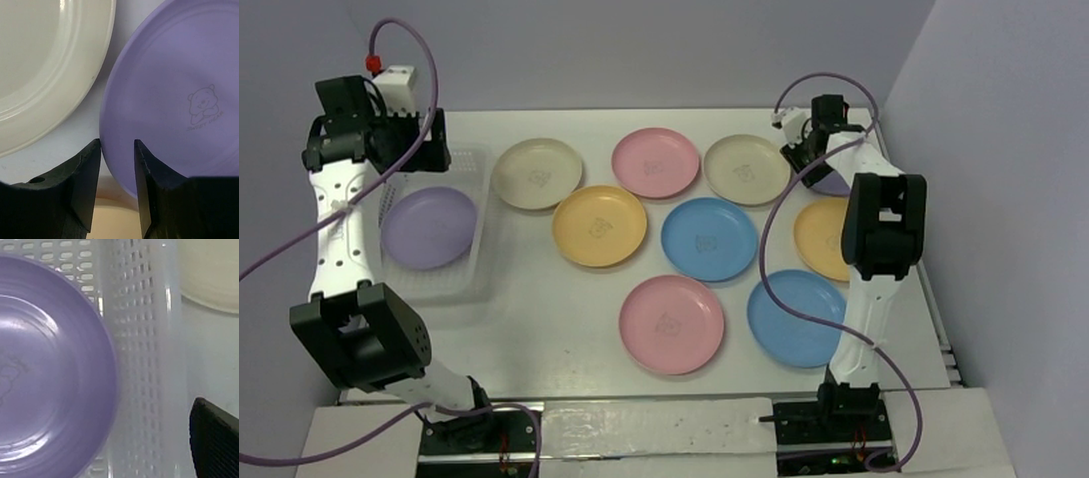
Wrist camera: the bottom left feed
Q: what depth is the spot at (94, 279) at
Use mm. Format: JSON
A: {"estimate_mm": 379}
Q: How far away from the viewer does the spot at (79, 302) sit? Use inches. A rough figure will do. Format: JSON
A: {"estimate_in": 14}
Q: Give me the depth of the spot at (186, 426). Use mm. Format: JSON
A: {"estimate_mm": 288}
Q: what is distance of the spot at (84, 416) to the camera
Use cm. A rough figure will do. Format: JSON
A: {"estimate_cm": 37}
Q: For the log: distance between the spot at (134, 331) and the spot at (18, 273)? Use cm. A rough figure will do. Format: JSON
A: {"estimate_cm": 11}
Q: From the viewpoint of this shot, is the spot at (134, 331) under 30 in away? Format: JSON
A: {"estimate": true}
